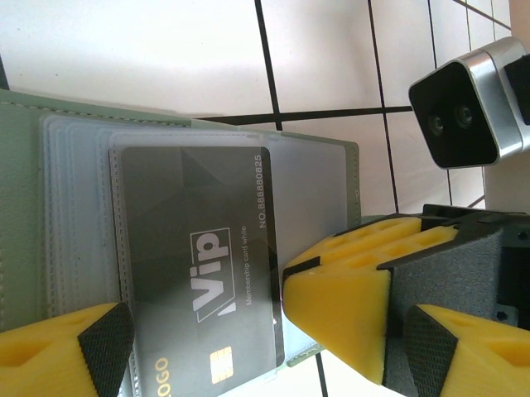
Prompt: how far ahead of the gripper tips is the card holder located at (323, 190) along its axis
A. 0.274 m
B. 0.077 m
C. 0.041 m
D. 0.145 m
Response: B

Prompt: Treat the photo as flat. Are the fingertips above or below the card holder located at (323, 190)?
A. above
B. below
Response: B

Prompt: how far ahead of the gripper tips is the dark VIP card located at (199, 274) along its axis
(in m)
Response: 0.020 m

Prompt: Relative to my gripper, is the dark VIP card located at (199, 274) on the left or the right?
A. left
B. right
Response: A

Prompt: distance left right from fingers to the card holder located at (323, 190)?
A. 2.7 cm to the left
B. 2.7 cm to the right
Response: B

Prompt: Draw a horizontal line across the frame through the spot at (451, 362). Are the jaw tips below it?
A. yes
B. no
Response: B

